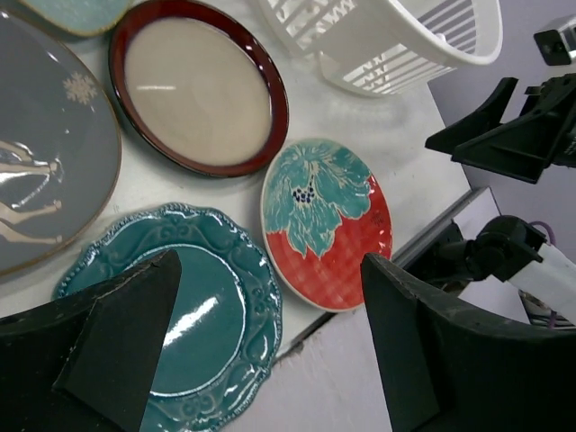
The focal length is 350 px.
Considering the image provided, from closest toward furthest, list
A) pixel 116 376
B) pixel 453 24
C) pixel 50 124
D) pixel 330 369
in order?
pixel 116 376, pixel 50 124, pixel 330 369, pixel 453 24

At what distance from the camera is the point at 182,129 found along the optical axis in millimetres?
365

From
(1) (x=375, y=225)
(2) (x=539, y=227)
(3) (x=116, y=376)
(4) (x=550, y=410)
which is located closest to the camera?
(4) (x=550, y=410)

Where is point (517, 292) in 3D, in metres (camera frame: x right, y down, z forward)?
(0.513, 0.159, 0.757)

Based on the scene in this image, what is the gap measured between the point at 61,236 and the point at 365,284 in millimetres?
246

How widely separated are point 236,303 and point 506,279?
0.382 m

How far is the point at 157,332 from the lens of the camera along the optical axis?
0.413 feet

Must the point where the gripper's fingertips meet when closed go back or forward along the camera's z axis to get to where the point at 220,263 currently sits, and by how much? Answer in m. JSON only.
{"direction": "forward", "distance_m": 0.202}

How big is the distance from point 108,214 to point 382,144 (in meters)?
0.425

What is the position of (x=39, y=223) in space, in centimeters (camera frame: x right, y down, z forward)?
(-19.0, 0.3, 27.5)

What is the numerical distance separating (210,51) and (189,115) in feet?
0.293

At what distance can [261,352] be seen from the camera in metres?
0.345

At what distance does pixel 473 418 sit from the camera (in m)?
0.066

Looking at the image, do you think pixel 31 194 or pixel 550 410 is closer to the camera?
pixel 550 410

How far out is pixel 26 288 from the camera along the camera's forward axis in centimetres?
26.4

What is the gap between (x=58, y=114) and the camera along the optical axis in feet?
0.975

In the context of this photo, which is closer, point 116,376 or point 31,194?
point 116,376

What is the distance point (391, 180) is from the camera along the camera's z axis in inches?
22.20

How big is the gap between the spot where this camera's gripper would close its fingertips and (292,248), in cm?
25.6

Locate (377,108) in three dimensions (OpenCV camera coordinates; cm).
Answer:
(15.8, -18.2, 57.9)

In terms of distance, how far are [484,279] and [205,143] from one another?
429mm

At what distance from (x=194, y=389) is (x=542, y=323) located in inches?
31.30

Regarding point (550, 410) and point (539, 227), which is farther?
point (539, 227)

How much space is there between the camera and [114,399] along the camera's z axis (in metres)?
0.095

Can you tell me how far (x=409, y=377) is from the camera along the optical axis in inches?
3.65

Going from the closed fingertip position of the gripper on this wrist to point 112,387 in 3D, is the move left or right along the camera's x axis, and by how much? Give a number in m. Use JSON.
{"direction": "left", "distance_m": 0.040}

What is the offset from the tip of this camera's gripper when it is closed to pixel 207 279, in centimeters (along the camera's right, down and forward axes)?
(-6.6, 4.1, 19.2)
